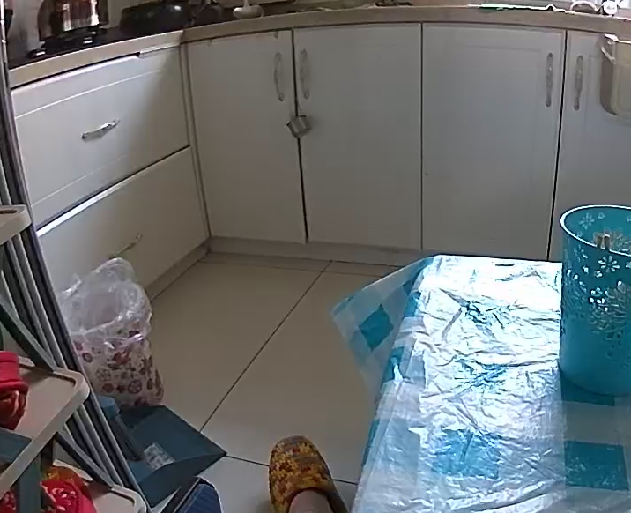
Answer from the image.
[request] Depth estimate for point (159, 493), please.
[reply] roughly 3.0 ft
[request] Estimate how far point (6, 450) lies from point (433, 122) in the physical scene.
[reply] roughly 4.2 ft
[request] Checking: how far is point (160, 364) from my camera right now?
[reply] roughly 4.4 ft
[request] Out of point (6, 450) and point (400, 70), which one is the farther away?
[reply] point (400, 70)
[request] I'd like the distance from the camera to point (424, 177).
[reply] roughly 4.8 ft
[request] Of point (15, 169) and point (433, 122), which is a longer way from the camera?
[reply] point (433, 122)
